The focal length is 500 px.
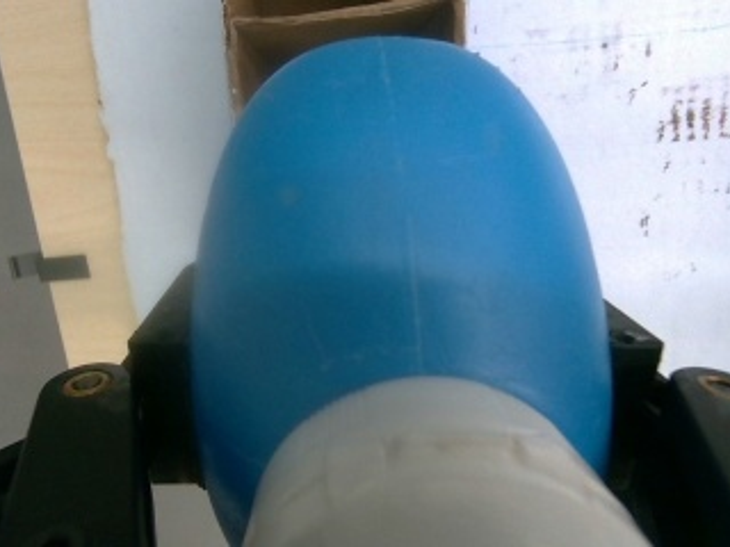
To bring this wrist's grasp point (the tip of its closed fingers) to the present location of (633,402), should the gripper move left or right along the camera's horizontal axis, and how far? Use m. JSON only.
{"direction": "right", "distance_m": 0.044}

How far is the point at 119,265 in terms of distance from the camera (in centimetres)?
40.6

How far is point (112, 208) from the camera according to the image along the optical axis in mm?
391

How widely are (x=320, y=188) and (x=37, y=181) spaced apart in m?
0.41

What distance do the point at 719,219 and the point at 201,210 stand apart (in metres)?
0.41

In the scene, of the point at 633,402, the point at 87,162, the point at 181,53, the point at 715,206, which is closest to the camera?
the point at 633,402

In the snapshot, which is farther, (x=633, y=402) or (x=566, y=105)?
(x=566, y=105)

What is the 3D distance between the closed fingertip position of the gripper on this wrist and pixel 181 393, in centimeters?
4.8

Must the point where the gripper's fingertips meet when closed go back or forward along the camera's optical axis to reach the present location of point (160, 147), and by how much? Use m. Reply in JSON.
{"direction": "forward", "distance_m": 0.257}

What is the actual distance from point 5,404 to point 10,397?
0.077ft

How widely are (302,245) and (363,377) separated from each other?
2.0cm

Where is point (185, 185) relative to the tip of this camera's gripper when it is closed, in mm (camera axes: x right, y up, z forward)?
(-141, 77, 267)

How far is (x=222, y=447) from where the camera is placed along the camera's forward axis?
0.07 meters

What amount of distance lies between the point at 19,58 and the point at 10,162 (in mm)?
804

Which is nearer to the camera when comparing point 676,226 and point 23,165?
point 23,165

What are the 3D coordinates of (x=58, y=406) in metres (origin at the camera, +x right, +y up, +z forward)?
(-0.042, -0.018, 0.064)

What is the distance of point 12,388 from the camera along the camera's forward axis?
1118 millimetres

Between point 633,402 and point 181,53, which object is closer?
point 633,402

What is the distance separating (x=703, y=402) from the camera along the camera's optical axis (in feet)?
0.23

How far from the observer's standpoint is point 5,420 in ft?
3.73

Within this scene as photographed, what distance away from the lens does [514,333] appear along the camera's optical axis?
0.07 meters

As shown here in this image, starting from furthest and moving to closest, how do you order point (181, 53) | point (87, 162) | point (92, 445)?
point (87, 162) → point (181, 53) → point (92, 445)

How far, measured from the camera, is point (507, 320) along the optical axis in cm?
6.8

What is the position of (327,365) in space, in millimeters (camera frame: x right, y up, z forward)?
(-5, -12, 64)

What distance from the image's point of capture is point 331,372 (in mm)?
64

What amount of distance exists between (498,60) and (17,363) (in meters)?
1.24

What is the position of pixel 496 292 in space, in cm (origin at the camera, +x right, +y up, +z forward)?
(1.7, -0.3, 6.8)
